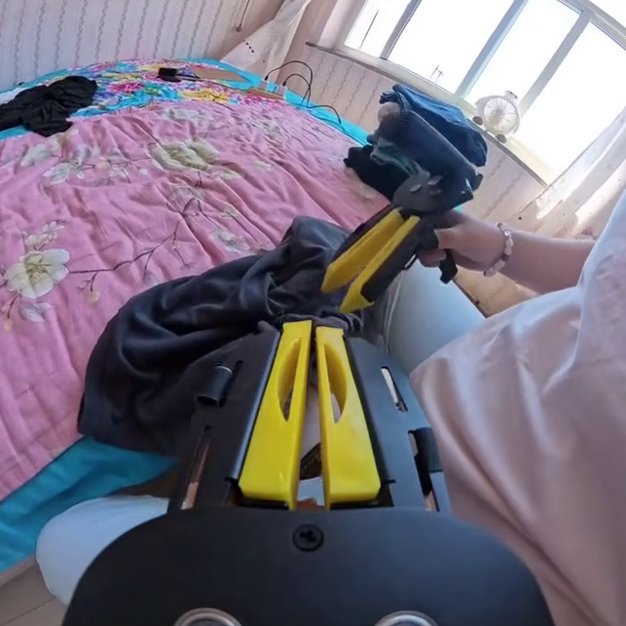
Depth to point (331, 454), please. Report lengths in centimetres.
6.7 cm

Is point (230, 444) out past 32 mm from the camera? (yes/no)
Yes

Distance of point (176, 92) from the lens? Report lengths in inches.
30.3 in

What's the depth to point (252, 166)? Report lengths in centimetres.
55.2 cm

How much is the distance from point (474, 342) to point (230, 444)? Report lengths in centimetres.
20.0 cm

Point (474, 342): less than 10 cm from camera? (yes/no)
No

